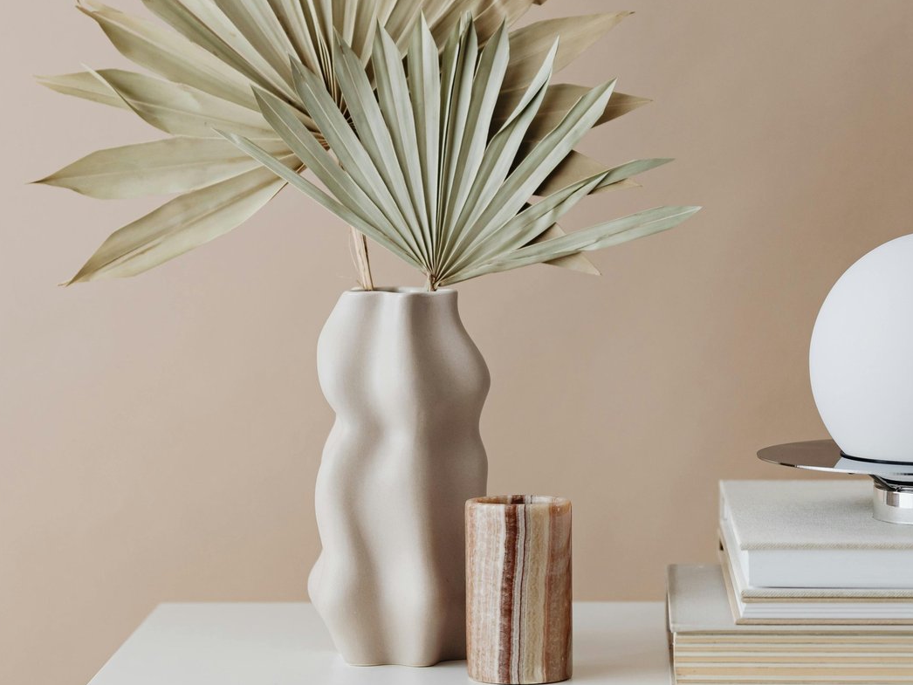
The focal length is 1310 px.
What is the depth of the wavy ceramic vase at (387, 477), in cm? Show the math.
Endpoints: (408, 288), (391, 664)
Actual span ≈ 28.2 cm
Span in the image = √((408 - 391)² + (664 - 288)²) = 376 px
Depth = focal length · actual span / span in the image = 1310 · 28.2 / 376 = 98.2 cm
